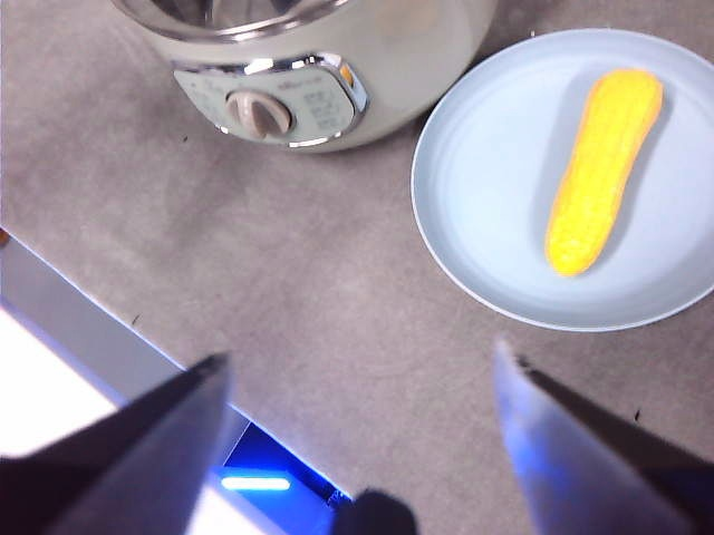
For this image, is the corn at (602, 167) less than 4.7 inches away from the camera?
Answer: No.
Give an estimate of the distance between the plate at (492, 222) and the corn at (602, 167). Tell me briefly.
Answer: Straight line: 2.9 inches.
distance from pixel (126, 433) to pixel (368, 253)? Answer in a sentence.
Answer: That's roughly 11.3 inches.
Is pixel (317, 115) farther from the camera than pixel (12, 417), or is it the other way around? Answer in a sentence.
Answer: Pixel (12, 417) is further.
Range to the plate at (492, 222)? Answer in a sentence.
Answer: The camera is 13.0 inches from the plate at (492, 222).
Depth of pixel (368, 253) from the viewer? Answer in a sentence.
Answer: It's roughly 13.9 inches from the lens.
